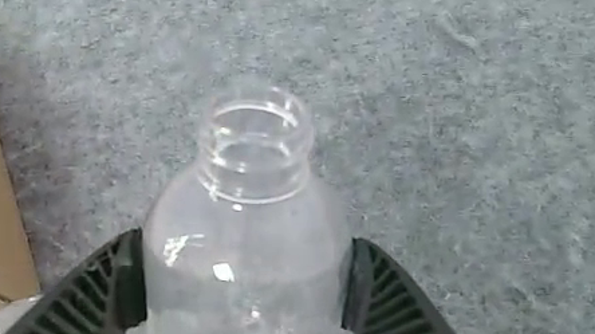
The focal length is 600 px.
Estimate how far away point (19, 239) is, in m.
0.268
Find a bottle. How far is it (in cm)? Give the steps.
Pixel: (248, 239)
Edges: (146, 283), (343, 283)
Apparent size = 343 − 146 = 197 px
Real size ≈ 4.2 cm
Distance = focal length × real size / apparent size = 600 × 4.2 / 197 = 12.8 cm
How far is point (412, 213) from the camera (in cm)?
25.4
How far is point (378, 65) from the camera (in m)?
0.286
